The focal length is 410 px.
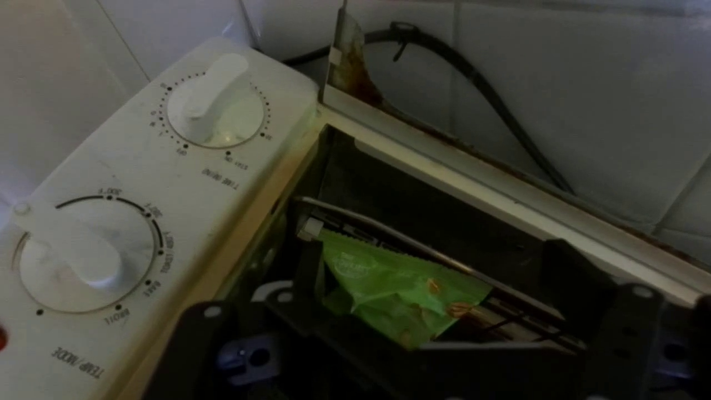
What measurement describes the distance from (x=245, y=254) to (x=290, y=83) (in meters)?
0.085

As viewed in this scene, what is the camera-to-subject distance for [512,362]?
0.299 feet

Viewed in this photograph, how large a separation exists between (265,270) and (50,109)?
194mm

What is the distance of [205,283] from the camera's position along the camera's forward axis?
0.152m

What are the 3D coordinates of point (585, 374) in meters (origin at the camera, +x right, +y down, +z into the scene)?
(0.042, 0.032, 0.076)

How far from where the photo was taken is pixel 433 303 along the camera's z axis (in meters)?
0.204

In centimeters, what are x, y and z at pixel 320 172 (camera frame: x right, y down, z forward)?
(-2.3, -1.8, 24.7)

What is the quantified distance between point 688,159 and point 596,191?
4.0 cm

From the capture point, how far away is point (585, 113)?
175 millimetres

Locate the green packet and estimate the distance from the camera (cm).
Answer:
(399, 285), 20.1 cm

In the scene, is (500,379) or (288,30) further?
(288,30)

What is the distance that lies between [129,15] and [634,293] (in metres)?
0.281

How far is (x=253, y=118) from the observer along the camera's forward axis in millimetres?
182

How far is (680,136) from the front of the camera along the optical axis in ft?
0.548

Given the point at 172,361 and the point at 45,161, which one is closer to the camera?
the point at 172,361

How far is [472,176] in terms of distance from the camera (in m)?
0.199

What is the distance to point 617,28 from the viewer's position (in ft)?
0.476

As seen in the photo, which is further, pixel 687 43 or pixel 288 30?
pixel 288 30
